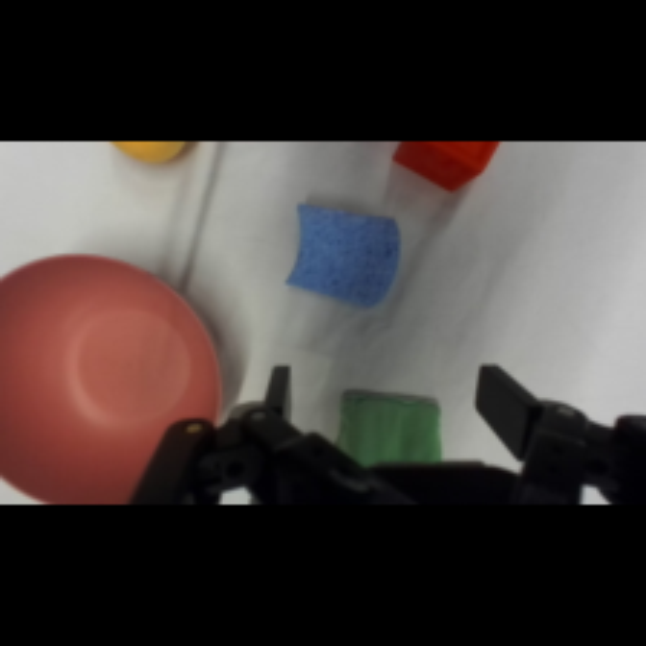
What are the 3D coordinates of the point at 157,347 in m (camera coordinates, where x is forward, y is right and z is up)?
(0.285, -0.137, -0.016)

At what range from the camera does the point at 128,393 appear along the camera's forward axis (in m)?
0.289

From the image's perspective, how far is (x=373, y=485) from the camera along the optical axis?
0.074m

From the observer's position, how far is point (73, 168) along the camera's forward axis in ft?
0.881

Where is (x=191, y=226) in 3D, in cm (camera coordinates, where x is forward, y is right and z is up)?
(27.5, -10.5, 8.0)

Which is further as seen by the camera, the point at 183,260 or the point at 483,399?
the point at 183,260

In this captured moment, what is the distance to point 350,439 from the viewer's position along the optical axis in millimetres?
265

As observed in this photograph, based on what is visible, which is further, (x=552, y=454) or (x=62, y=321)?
(x=62, y=321)

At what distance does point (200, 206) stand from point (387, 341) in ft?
0.607

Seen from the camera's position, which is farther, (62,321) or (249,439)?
(62,321)

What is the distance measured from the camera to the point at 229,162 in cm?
27.0

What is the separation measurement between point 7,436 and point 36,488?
0.143ft

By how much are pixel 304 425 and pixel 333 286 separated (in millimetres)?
127

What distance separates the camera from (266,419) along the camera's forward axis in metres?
0.105

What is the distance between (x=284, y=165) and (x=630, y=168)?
0.272 metres

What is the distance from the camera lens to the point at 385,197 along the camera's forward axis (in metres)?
0.275

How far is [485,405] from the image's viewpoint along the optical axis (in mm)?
143
